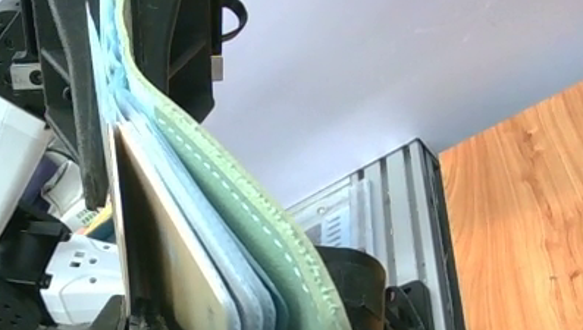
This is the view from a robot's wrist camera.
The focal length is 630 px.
Input: So how far away from us is the spot at pixel (223, 121) in this picture?
(A) 52.6 centimetres
(B) 75.5 centimetres
Output: (B) 75.5 centimetres
Input: i need the depth for the spot at pixel (174, 219)
(A) 75.3 centimetres
(B) 19.5 centimetres
(C) 38.3 centimetres
(D) 9.9 centimetres
Output: (D) 9.9 centimetres
Input: How far off is the spot at pixel (297, 145) from whoever took this picture?
(A) 172.9 centimetres
(B) 115.8 centimetres
(C) 77.6 centimetres
(D) 258.2 centimetres
Output: (C) 77.6 centimetres
Input: So how far away from us is the spot at pixel (563, 277) in this picture?
(A) 52.2 centimetres
(B) 81.7 centimetres
Output: (A) 52.2 centimetres
Input: What depth would a depth sensor at the camera report for the spot at pixel (413, 314)?
(A) 262.6 centimetres
(B) 121.5 centimetres
(C) 567.5 centimetres
(D) 56.2 centimetres
Output: (D) 56.2 centimetres
Input: Need the closer of the spot at pixel (290, 34) and the spot at pixel (436, 310) to the camera.
(A) the spot at pixel (290, 34)
(B) the spot at pixel (436, 310)
Output: (B) the spot at pixel (436, 310)
